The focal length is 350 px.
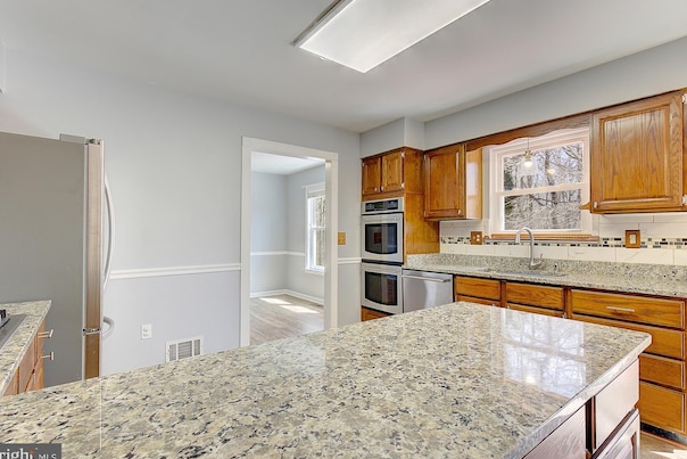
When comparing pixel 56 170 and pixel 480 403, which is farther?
pixel 56 170

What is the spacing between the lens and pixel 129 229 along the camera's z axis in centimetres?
266

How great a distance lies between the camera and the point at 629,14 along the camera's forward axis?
1836mm

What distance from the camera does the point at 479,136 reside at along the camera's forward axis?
10.6 ft

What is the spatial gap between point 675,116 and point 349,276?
2.98 meters

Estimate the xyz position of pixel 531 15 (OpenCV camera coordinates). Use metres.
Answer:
(1.02, -1.15, 1.84)

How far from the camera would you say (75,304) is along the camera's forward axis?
170 cm

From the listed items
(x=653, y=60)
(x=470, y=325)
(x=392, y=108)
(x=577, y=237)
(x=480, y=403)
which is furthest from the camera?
(x=392, y=108)

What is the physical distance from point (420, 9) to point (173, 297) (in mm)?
2696

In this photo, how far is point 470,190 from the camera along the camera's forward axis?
11.2 ft

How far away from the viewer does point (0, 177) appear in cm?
158

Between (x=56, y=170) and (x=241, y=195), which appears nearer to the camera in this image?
(x=56, y=170)

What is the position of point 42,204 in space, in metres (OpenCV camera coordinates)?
(-1.41, -0.12, 1.64)

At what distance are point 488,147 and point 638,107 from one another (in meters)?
1.31

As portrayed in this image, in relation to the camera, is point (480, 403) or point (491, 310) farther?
point (491, 310)

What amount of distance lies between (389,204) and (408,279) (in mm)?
825

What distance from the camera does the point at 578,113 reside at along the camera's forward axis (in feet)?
8.41

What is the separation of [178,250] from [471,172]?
2810 millimetres

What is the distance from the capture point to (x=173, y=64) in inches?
96.3

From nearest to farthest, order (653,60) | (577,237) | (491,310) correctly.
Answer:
1. (491,310)
2. (653,60)
3. (577,237)

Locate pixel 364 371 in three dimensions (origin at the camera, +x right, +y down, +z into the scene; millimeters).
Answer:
(49, 330, 805)

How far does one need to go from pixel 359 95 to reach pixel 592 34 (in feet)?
5.35

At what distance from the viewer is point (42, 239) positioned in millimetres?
1627
